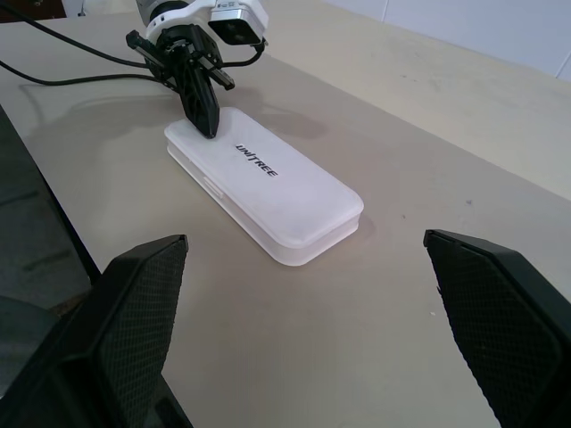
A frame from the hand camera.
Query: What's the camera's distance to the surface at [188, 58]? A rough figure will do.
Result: 32 cm
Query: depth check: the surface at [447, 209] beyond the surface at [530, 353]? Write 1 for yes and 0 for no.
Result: 1
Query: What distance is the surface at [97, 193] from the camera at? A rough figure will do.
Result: 29 cm
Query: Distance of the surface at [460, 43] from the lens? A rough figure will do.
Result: 67 cm
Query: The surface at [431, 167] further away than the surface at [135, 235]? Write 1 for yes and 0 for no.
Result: 1
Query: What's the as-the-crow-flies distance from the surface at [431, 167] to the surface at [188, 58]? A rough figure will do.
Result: 26 cm
